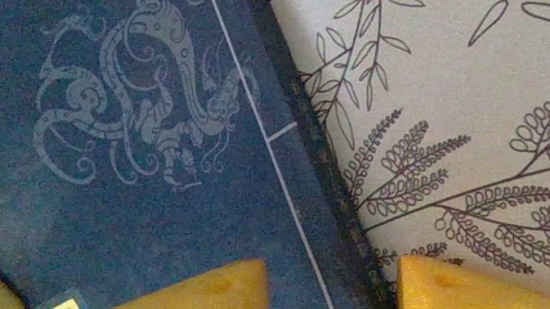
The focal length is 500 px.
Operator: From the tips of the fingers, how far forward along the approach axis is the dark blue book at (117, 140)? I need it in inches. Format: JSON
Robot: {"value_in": 1.7}
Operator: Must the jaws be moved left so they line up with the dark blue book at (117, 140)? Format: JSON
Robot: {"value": true}
